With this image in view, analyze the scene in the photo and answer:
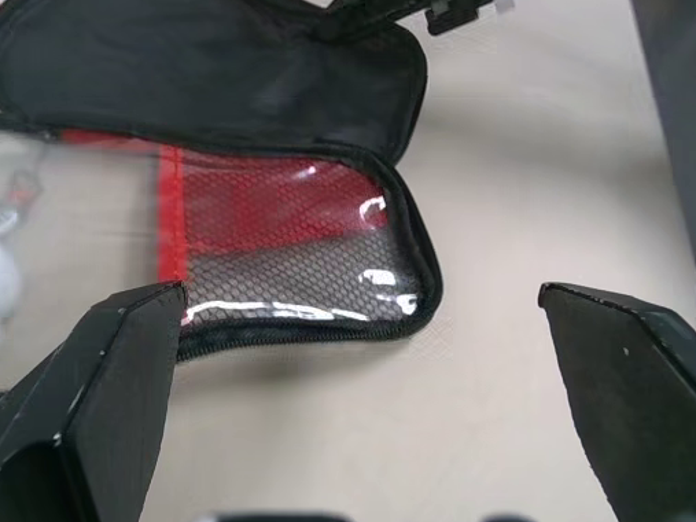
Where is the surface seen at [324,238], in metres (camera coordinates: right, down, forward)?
(-0.011, -0.011, 0.255)

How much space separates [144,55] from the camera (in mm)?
334

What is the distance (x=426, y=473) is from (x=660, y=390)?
0.488ft

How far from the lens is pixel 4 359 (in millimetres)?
205

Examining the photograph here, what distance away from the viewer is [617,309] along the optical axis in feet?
0.266

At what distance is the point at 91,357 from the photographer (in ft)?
0.216

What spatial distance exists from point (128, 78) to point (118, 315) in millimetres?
287

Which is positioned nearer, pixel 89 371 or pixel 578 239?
pixel 89 371

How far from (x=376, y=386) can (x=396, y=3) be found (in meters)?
0.218

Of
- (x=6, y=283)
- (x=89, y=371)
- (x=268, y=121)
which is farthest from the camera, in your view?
(x=268, y=121)

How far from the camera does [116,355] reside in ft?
0.224

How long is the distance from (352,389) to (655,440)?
6.13 inches

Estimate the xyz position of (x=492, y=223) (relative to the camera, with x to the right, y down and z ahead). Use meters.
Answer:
(0.075, -0.020, 0.285)

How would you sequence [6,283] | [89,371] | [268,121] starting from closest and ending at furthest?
1. [89,371]
2. [6,283]
3. [268,121]

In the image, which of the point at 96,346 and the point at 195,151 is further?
the point at 195,151

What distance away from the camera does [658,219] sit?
0.989 feet

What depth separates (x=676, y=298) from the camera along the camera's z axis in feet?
0.886

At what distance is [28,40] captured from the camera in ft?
1.070

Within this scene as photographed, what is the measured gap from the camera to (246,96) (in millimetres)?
318

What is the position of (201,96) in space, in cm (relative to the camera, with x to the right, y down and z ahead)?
(-8.7, -9.7, 31.4)

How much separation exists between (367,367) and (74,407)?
0.174 meters

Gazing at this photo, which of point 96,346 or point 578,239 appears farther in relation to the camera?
point 578,239

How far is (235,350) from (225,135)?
128 millimetres
